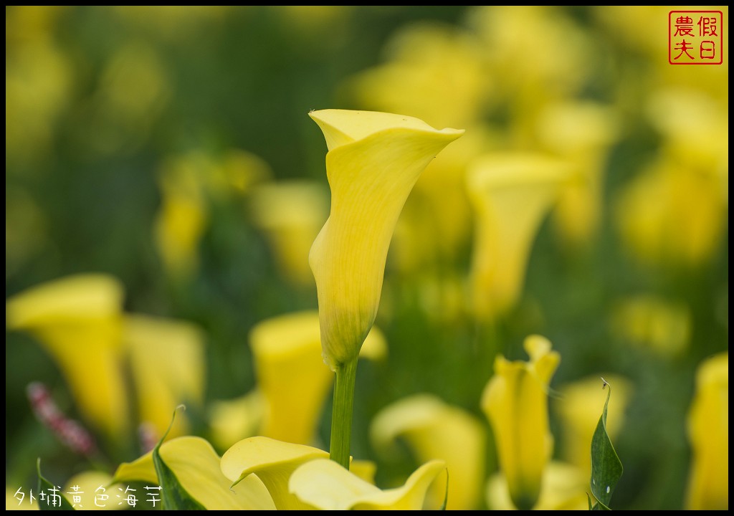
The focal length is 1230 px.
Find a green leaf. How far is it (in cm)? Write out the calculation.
Pixel: (604, 461)
Endpoints: (603, 378), (604, 509)
Size in the image = √((604 - 603)² + (509 - 378)²) = 131 px
Real size ≈ 5.4 cm
Depth = focal length · real size / size in the image = 1230 · 5.4 / 131 = 50.7 cm
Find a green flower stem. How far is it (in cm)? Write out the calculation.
Pixel: (342, 413)
Endpoints: (338, 462), (347, 362)
Size in the image = √((347 - 338)² + (462 - 362)²) = 100 px
Real size ≈ 4.1 cm
Depth = focal length · real size / size in the image = 1230 · 4.1 / 100 = 50.4 cm
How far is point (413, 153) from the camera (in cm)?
48.9
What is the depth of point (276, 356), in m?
0.641
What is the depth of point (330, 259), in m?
0.509
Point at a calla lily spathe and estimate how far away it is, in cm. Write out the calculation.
Pixel: (364, 215)
Endpoints: (331, 367), (386, 114)
Size in the image = √((386 - 331)² + (367 - 114)²) = 259 px
Real size ≈ 10.6 cm
Depth = focal length · real size / size in the image = 1230 · 10.6 / 259 = 50.3 cm
